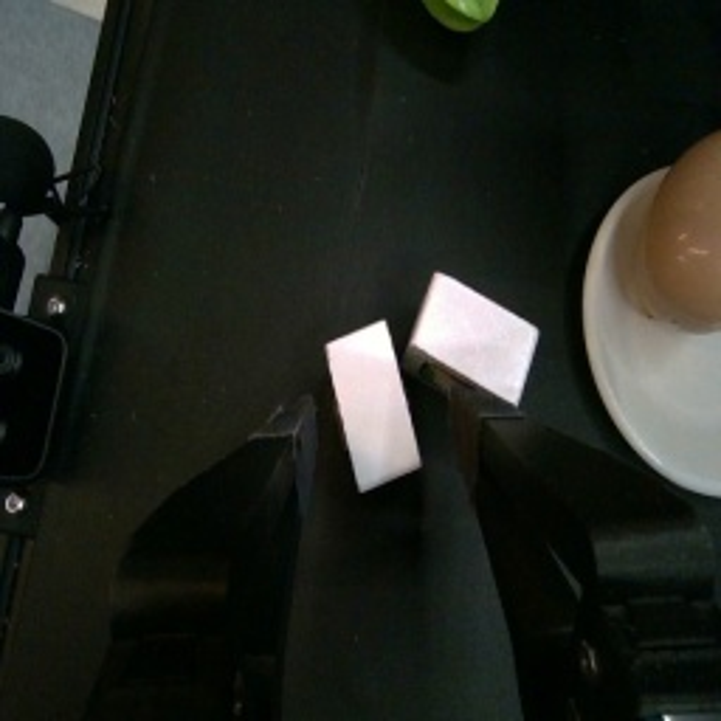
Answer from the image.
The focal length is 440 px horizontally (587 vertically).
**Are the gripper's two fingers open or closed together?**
Open, spread apart

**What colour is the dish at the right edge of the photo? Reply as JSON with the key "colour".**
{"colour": "white"}

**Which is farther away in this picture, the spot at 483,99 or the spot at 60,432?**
the spot at 483,99

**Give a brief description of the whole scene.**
A black gripper reaches over a dark tabletop, with two pale blocks lying near its fingertips. On the right, a smooth brown egg-shaped object sits on a white dish, and part of a green object shows at the top. Black equipment is mounted along the left edge of the table.

